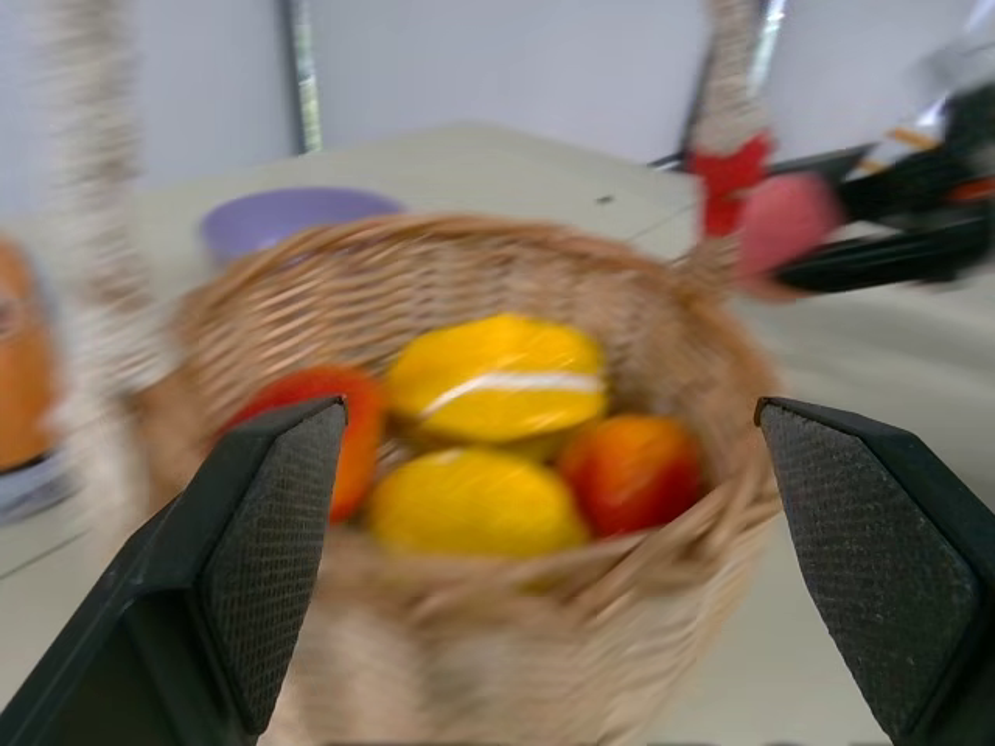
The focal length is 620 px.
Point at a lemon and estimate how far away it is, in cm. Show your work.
Pixel: (460, 501)
Edge pixels: (371, 496), (575, 506)
Span in pixels = sqrt((575 - 371)^2 + (506 - 496)^2) = 204 px
Real span: about 7.1 cm
Depth = focal length * real span / span in pixels = 620 * 7.1 / 204 = 21.6 cm
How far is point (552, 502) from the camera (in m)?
0.207
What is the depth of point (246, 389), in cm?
23.9
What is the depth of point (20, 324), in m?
0.263
